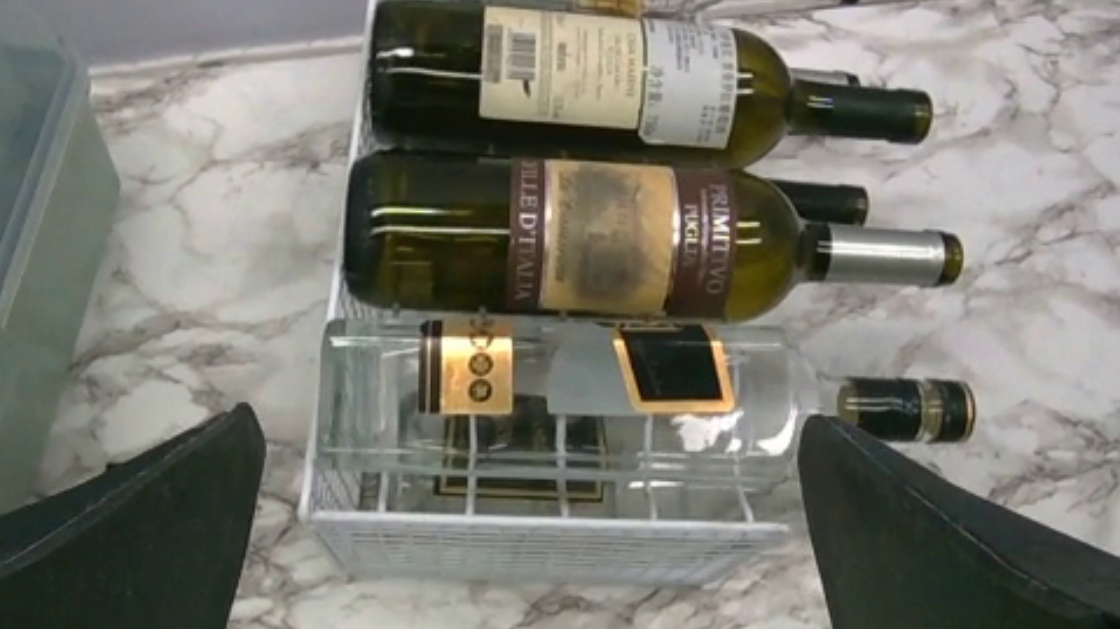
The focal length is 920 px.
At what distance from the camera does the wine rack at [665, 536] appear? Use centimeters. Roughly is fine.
roughly 39 centimeters
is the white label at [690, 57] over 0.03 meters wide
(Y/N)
Y
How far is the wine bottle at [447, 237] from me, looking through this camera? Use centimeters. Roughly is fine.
roughly 40 centimeters
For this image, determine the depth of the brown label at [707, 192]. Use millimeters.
roughly 411 millimeters
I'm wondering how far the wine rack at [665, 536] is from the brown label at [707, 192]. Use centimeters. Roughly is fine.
roughly 15 centimeters
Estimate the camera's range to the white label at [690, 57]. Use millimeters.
roughly 446 millimeters
